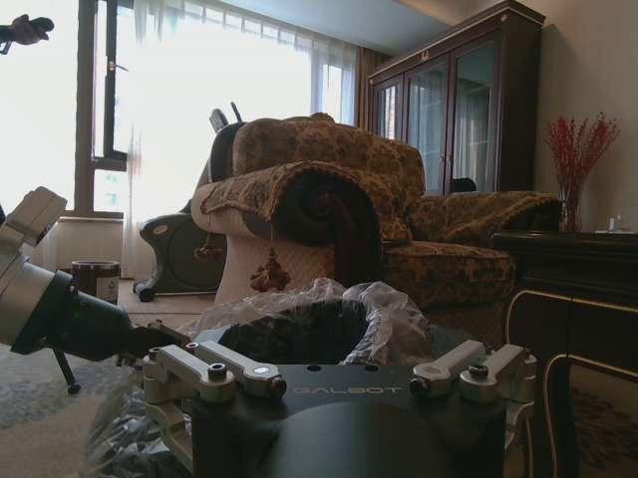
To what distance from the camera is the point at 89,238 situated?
2.93 metres

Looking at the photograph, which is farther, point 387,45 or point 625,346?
point 387,45

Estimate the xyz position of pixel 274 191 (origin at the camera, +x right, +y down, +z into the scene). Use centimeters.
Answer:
(-9.4, -11.6, 92.5)

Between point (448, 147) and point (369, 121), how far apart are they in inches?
45.29

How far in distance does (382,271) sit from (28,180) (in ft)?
9.40

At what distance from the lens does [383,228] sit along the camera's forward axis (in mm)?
1553

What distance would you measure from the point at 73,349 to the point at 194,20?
11.642 feet

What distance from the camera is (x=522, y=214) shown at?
4.476 feet

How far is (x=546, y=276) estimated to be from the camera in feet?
2.13

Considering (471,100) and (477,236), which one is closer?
(477,236)

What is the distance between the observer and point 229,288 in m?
1.55

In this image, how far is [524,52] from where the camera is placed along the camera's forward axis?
8.830ft

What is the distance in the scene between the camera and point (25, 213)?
312 mm

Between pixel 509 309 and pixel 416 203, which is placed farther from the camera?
pixel 416 203

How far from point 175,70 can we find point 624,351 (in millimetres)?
3387

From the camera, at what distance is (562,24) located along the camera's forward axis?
105.02 inches

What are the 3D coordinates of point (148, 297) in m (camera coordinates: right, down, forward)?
(-0.974, 0.331, 2.274)

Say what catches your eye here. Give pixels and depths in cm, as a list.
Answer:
- armchair (329, 220): 99.6 cm
